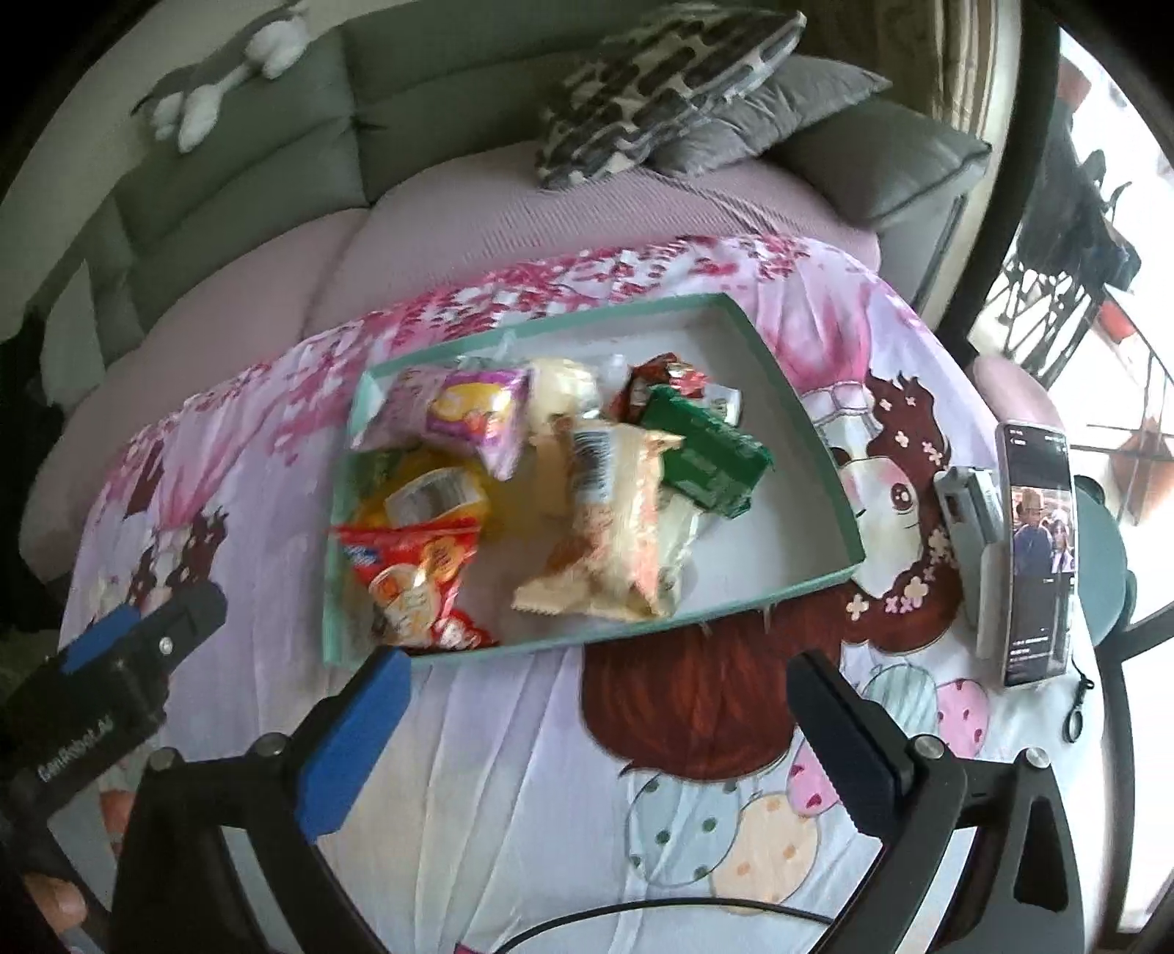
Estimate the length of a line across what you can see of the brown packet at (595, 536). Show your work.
Real size ≈ 8.9 cm
Edges: (589, 614), (605, 421)
Size in the image = sqrt((605 - 589)^2 + (614 - 421)^2) = 194 px
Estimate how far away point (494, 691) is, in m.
0.222
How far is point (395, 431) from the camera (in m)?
0.226
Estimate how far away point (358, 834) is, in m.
0.185
